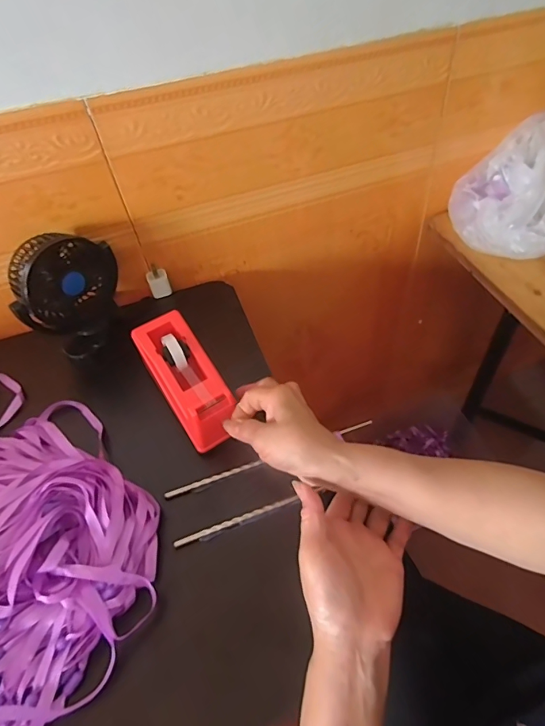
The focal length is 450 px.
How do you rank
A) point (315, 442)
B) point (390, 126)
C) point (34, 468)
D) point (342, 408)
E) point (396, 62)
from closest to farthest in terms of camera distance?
point (315, 442)
point (34, 468)
point (396, 62)
point (390, 126)
point (342, 408)

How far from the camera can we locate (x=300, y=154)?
23.14 inches

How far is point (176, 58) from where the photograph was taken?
471 millimetres

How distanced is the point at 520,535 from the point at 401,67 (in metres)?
0.544

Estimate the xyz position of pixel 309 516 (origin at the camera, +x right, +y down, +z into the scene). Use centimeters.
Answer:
(3.1, 12.2, 36.7)

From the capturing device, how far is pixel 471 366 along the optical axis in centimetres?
113.0

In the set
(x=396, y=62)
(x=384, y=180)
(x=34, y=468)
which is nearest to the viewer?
(x=34, y=468)

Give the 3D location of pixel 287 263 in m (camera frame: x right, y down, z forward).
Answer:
(0.026, -0.163, 0.721)

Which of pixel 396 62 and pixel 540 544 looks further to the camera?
pixel 396 62

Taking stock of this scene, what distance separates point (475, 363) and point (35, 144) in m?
1.029

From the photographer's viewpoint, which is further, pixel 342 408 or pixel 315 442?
pixel 342 408

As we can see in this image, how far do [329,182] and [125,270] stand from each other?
31.2cm

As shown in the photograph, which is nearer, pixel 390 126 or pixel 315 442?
pixel 315 442

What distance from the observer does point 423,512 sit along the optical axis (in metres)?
0.375

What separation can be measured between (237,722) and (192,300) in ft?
1.617

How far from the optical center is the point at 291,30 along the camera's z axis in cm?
48.3

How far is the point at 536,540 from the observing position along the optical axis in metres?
0.343

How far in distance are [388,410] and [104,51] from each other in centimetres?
103.6

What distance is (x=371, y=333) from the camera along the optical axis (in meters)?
0.967

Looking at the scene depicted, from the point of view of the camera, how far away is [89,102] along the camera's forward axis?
0.464 metres

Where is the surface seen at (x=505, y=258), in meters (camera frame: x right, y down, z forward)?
(0.350, -0.157, 0.644)

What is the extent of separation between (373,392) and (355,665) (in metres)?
0.858

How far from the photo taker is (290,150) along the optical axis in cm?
57.8
